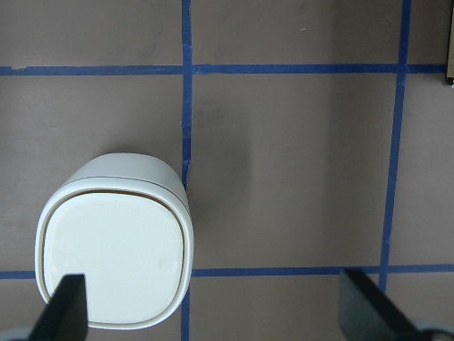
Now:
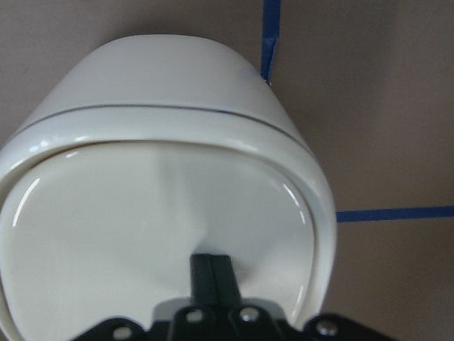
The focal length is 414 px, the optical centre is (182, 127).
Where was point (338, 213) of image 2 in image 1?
[232, 269]
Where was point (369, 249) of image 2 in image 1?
[254, 297]
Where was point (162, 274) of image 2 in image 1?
[116, 260]
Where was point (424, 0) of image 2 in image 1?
[264, 145]
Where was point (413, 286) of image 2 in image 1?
[287, 327]
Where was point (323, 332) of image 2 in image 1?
on the gripper
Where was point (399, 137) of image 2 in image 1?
[262, 220]
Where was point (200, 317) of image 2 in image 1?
on the gripper
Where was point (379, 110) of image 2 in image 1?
[248, 203]
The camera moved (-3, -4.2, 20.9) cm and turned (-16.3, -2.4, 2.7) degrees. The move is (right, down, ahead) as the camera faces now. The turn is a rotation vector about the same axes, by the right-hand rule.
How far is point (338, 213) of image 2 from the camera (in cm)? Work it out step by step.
In image 1: (232, 269)
Lens distortion: small
With the camera's turn undone = (232, 269) rotated by (16.3, 2.4, -2.7) degrees = (250, 144)
Shift in x = 250 - 338 = -88 px
Pixels from centre = 250 - 182 = 68 px
Depth = (focal length · move right - pixels from centre · move ahead) / shift = (414 · (-3) - 68 · 20.9) / (-88) = (-1242 - 1421.2) / (-88) = -2663.2 / (-88) = 30.3 cm
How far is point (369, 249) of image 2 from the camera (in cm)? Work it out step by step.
In image 1: (254, 297)
Lens distortion: small
With the camera's turn undone = (254, 297) rotated by (16.3, 2.4, -2.7) degrees = (271, 168)
Shift in x = 271 - 369 = -98 px
Pixels from centre = 271 - 182 = 89 px
Depth = (focal length · move right - pixels from centre · move ahead) / shift = (414 · (-3) - 89 · 20.9) / (-98) = (-1242 - 1860.1) / (-98) = -3102.1 / (-98) = 31.7 cm
